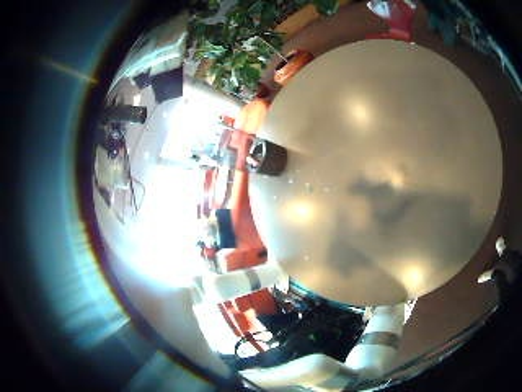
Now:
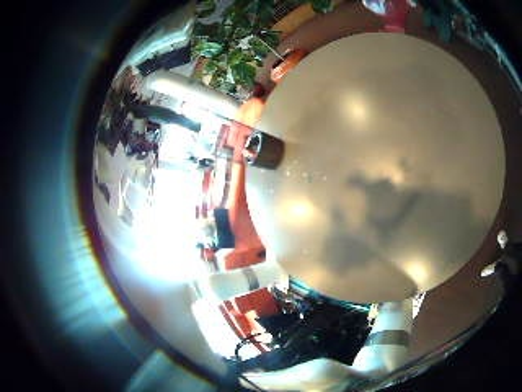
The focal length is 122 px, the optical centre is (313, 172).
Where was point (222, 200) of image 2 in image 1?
[224, 200]
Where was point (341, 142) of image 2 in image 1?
[344, 147]
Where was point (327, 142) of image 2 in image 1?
[329, 147]
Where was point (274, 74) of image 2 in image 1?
[278, 76]
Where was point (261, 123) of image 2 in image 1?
[265, 129]
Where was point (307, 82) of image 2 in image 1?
[311, 86]
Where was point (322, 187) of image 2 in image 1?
[324, 190]
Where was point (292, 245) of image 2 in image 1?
[294, 247]
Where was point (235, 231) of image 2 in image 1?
[237, 231]
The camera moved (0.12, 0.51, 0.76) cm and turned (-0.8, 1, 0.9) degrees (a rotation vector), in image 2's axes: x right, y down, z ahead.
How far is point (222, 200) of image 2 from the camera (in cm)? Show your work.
In image 1: (224, 200)
Lens distortion: too large to triangulate
Estimated depth: about 171.7 cm
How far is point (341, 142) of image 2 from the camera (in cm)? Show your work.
In image 1: (344, 147)
Lens distortion: small
Without the rotation = (344, 147) rotated by (0.8, -1, -0.9) degrees = (341, 145)
Parallax in y = 145 - 142 = 3 px, too small to triangulate
Estimated depth: about 28.0 cm
